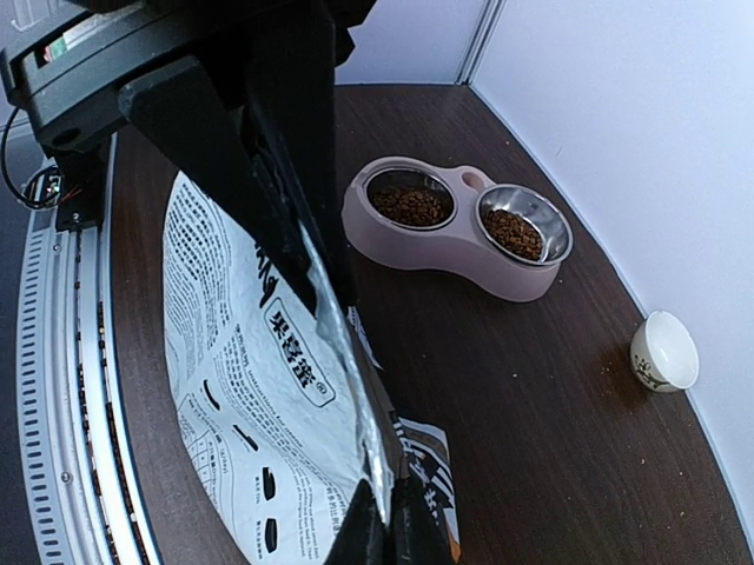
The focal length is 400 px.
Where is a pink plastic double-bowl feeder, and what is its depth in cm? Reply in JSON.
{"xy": [456, 246], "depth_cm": 47.1}
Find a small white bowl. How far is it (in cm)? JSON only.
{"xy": [663, 350], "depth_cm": 47.5}
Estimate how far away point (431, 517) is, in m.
0.071
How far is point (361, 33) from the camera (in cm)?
65.6
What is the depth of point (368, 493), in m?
0.080
